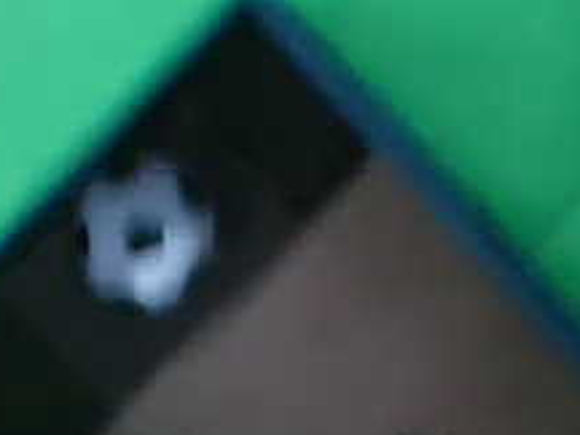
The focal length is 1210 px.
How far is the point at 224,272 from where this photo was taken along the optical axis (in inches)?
12.45

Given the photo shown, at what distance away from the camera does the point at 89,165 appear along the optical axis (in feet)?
1.03

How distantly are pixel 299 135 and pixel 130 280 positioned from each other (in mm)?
58

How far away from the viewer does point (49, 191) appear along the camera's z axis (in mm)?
316

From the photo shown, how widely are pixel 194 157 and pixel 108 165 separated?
2.3 cm

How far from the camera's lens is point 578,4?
30.6 centimetres

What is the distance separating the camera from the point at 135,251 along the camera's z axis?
317 millimetres

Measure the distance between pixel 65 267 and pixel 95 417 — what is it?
4.0cm

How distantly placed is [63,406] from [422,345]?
95mm

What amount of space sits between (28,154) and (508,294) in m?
0.13

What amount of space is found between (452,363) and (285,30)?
97mm

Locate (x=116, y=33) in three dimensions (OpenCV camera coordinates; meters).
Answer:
(-0.045, -0.048, 0.312)

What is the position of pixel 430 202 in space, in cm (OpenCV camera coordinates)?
(3.6, -0.4, 31.2)

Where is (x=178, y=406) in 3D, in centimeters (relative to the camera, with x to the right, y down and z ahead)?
(-2.9, 4.9, 32.2)

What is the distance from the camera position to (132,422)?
32.3 cm

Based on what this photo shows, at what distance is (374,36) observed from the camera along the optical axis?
309mm

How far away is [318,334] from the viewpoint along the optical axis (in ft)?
1.04

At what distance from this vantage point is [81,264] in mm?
318
